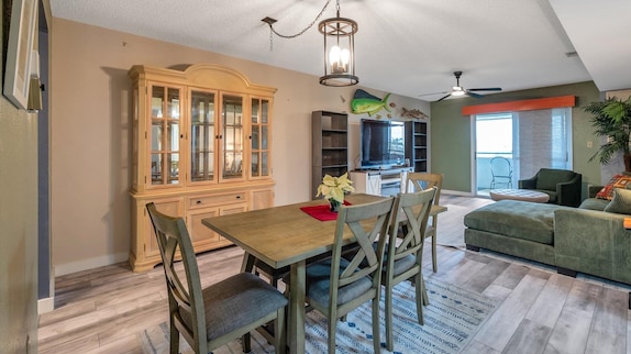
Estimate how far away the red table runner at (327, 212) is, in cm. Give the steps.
Edges: (300, 210), (351, 204)
True size ~ 38.1 cm
Size in the image = sqrt((351 - 300)**2 + (210 - 204)**2) = 51 px
Focal length ~ 300 px
Depth = focal length * true size / size in the image = 300 * 38.1 / 51 = 224.1 cm
